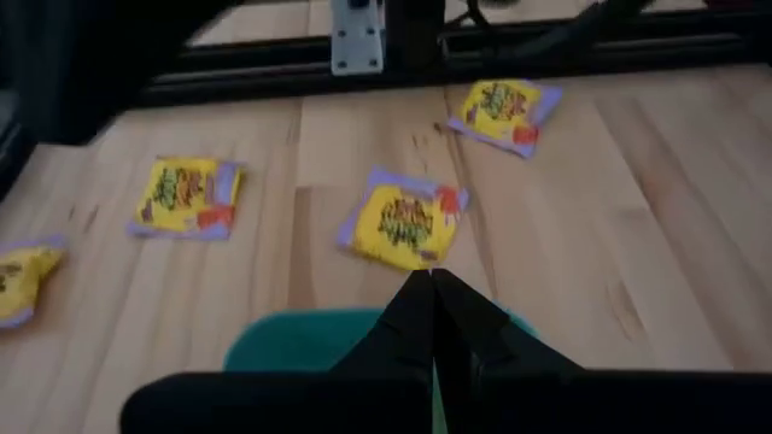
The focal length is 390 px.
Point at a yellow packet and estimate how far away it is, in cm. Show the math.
Pixel: (186, 206)
Edges: (143, 195), (235, 200)
Span in pixels = sqrt((235 - 143)^2 + (200 - 195)^2) = 92 px
Actual span: about 7.4 cm
Distance from the camera = focal length * actual span / span in pixels = 390 * 7.4 / 92 = 31.4 cm
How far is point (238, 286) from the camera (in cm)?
27.3
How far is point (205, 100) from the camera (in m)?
0.383
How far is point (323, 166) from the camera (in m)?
0.334
